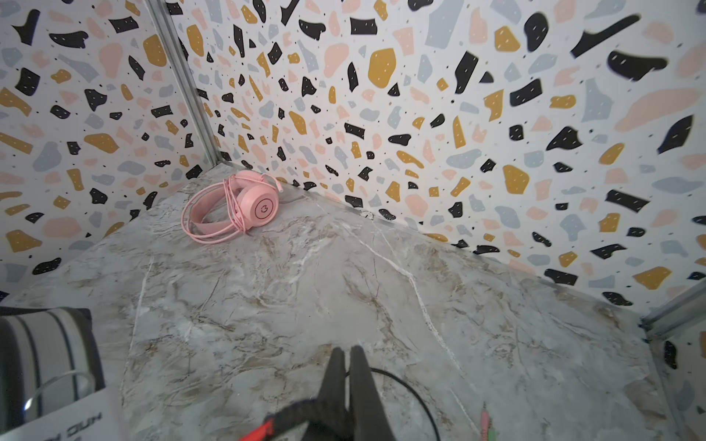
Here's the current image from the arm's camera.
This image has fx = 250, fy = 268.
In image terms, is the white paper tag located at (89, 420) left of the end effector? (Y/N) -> Y
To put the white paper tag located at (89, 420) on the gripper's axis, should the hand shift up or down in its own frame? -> Move down.
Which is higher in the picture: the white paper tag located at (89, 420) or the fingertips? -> The fingertips are higher in the picture.
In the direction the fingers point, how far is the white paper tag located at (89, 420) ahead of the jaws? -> 0.9 cm more.
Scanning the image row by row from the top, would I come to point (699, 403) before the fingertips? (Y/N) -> N.
